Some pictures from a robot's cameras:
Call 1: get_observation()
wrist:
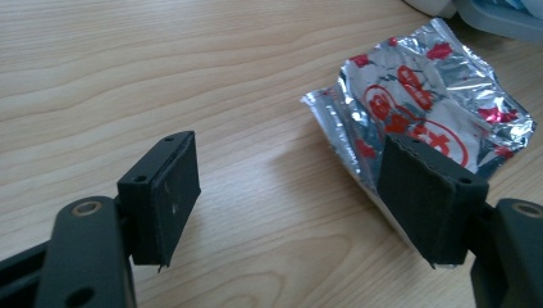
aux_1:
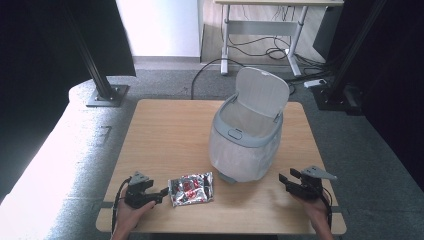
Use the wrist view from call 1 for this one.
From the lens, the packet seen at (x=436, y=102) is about 0.179 m away.
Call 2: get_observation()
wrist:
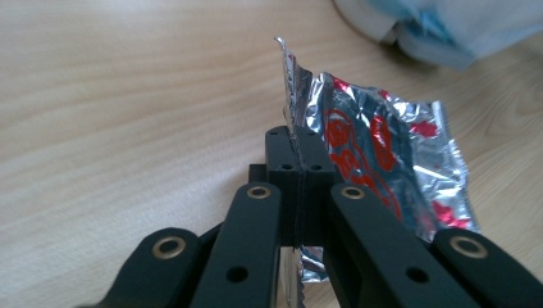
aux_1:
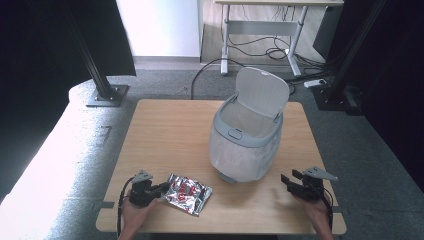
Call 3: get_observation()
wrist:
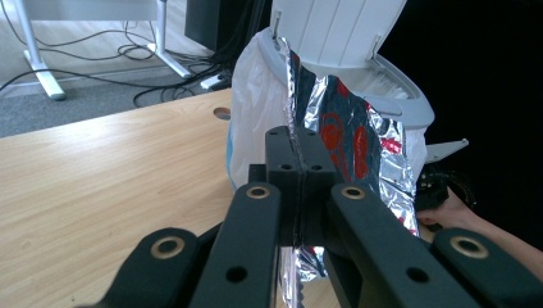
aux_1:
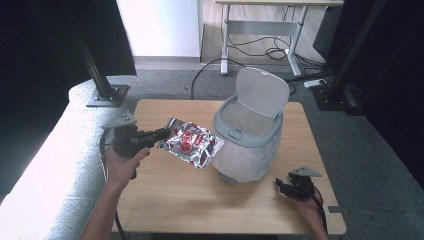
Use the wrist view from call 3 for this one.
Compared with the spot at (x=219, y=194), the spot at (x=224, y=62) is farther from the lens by 1.638 m.
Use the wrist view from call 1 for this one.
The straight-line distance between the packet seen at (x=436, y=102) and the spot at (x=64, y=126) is 0.210 m.
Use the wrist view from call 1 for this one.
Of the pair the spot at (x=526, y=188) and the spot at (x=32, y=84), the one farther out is the spot at (x=526, y=188).
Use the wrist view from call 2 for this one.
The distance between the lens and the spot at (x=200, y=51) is 0.184 m.
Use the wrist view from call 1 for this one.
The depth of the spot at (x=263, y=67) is 0.171 m.
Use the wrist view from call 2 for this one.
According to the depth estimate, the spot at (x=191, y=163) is 0.144 m from the camera.
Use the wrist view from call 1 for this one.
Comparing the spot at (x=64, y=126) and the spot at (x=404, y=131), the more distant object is the spot at (x=404, y=131).
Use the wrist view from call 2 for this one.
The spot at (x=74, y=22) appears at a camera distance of 0.164 m.
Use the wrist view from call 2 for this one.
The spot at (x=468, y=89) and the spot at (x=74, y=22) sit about 0.328 m from each other.
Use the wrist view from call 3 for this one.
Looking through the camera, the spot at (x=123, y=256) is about 0.335 m away.
